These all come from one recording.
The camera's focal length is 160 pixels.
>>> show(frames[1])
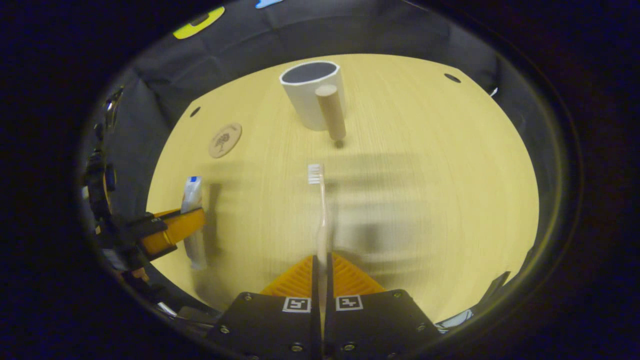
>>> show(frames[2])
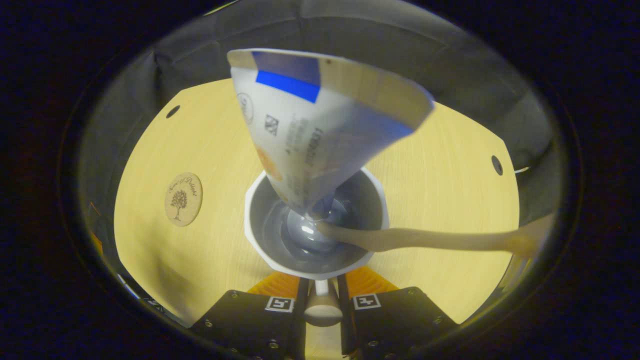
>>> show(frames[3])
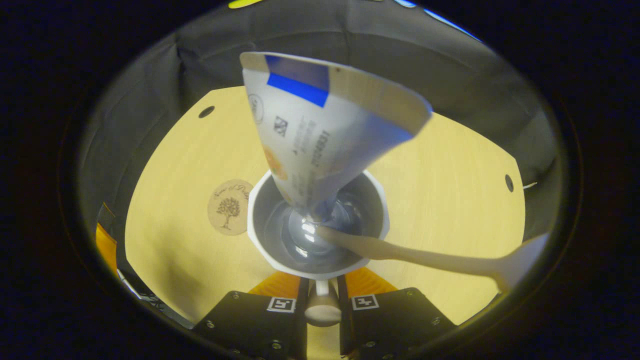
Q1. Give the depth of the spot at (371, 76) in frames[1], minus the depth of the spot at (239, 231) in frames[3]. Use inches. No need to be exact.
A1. 3 inches

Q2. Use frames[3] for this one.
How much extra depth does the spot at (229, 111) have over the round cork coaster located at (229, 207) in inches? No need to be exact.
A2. about 5 inches

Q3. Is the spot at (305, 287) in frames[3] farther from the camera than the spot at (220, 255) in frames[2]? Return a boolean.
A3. false

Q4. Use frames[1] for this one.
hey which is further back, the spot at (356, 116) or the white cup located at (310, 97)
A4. the spot at (356, 116)

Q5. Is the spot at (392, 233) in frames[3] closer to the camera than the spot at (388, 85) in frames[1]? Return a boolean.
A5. true

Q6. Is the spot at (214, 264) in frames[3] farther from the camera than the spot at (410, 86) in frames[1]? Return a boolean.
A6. false

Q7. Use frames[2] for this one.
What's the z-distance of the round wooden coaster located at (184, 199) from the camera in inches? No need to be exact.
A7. about 9 inches

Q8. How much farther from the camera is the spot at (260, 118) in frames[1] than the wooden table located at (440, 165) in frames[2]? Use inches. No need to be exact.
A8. 3 inches

